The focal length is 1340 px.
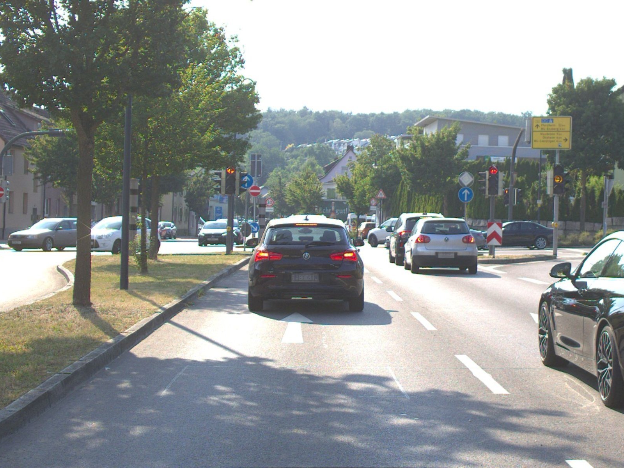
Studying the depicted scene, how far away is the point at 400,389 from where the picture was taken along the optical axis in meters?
11.5

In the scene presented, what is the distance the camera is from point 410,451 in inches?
338

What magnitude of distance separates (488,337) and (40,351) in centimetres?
586

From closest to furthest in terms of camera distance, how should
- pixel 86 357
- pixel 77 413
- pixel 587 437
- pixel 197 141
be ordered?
pixel 587 437, pixel 77 413, pixel 86 357, pixel 197 141

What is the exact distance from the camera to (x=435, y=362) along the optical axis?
13.6 meters

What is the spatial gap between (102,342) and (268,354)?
177cm

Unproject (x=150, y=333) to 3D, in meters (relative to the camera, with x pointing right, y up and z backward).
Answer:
(-1.87, -1.14, -15.53)

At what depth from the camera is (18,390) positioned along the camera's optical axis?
33.8 feet

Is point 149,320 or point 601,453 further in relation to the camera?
point 149,320

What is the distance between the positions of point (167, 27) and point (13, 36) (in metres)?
1.91

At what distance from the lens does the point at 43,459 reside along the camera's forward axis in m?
8.31

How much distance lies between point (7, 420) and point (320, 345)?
678 centimetres

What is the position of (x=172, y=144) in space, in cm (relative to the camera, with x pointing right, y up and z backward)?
(-294, 188, -2831)

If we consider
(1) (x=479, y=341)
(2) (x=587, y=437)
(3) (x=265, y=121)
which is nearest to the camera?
(2) (x=587, y=437)

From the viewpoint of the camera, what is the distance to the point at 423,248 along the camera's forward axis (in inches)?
1380

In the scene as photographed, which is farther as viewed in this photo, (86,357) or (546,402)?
(86,357)

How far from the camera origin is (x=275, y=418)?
9921 millimetres

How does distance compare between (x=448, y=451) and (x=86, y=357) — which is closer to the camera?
(x=448, y=451)

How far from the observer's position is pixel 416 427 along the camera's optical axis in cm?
957

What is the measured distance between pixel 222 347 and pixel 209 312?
5016 mm

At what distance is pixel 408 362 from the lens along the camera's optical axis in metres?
13.7

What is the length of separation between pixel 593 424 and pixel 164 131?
19.8 meters

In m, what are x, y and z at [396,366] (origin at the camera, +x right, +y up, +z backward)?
(0.85, -1.32, -13.45)
